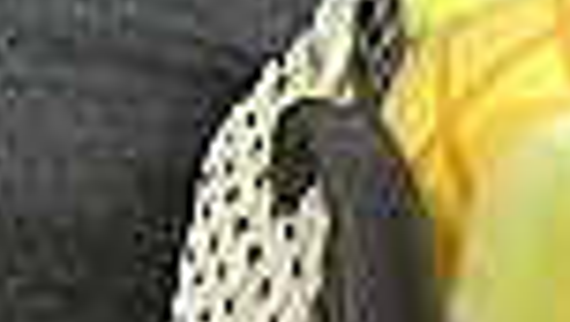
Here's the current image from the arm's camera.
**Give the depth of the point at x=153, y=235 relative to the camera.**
31.5 centimeters

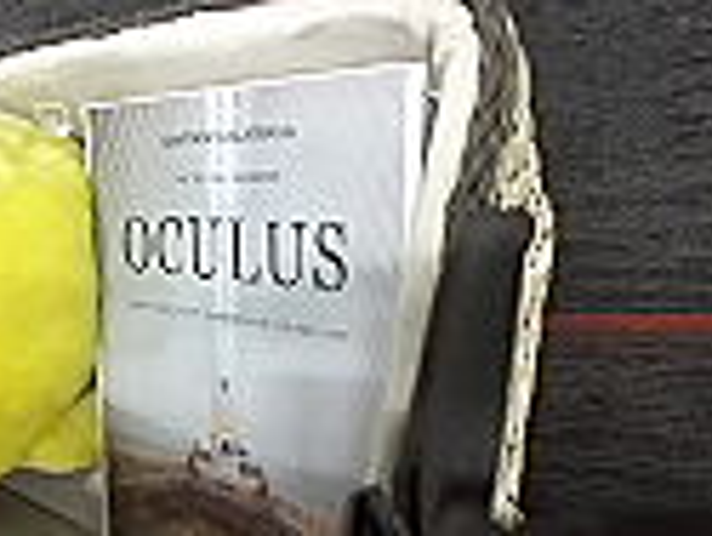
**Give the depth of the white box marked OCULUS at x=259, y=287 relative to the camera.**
19.8 centimeters

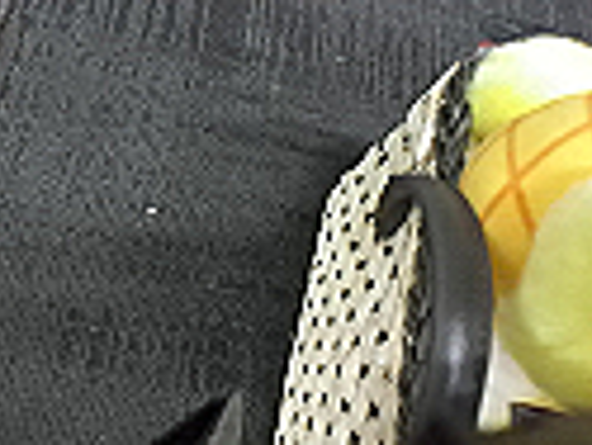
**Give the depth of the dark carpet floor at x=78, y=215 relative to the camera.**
29.0 centimeters

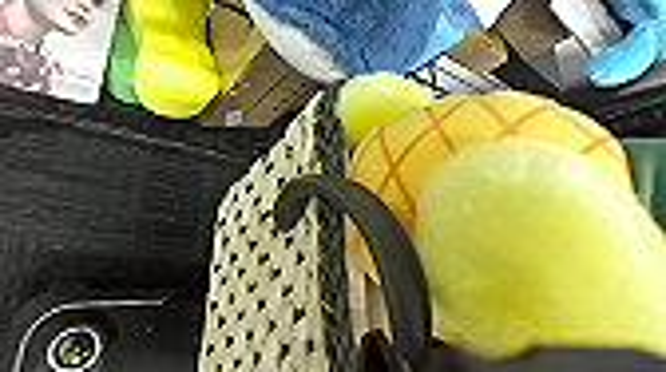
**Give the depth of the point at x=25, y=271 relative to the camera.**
61.4 centimeters

